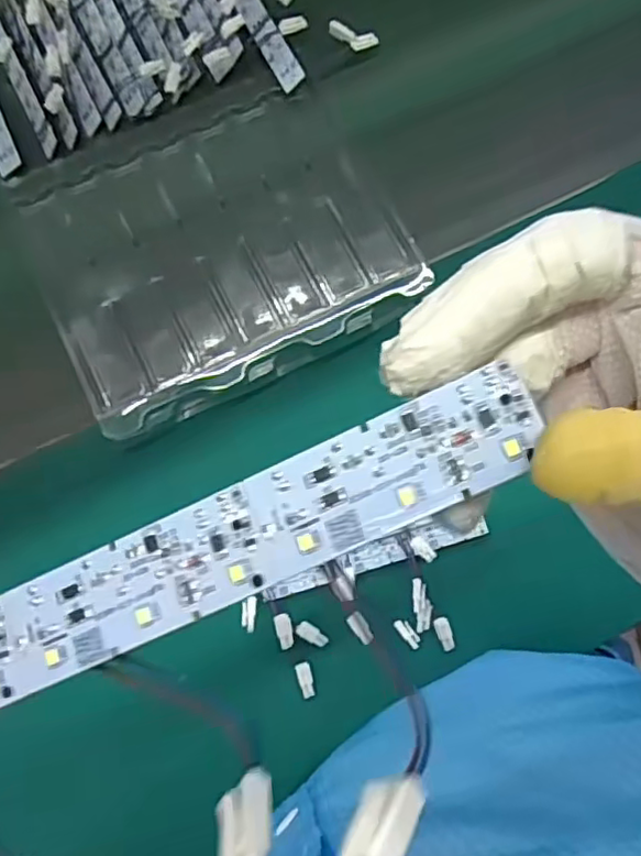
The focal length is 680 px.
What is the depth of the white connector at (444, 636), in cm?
55.0
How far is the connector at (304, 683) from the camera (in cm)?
53.8
